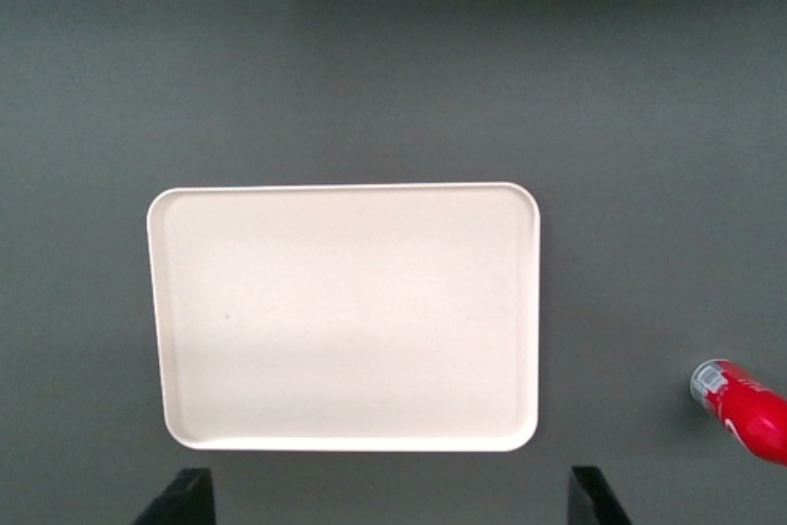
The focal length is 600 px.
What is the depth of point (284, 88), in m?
0.564
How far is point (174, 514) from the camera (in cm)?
12.0
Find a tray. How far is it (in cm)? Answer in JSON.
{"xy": [345, 319], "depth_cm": 59.3}
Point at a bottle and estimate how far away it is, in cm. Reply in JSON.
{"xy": [767, 425], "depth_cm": 46.2}
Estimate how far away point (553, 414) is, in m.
0.601
